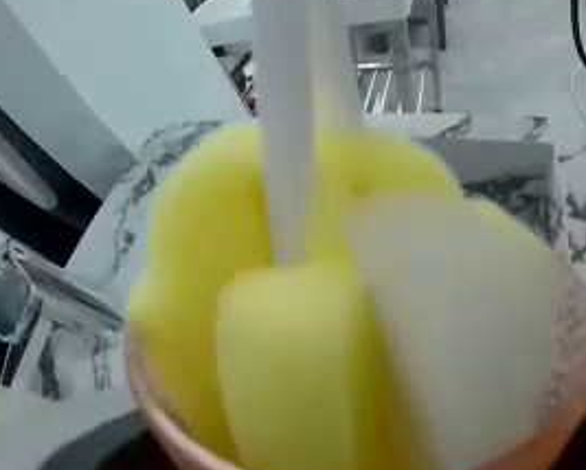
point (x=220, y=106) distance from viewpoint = 50.3cm.
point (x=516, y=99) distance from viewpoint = 118.7cm.
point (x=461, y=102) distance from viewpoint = 129.4cm.
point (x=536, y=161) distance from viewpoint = 20.6cm.
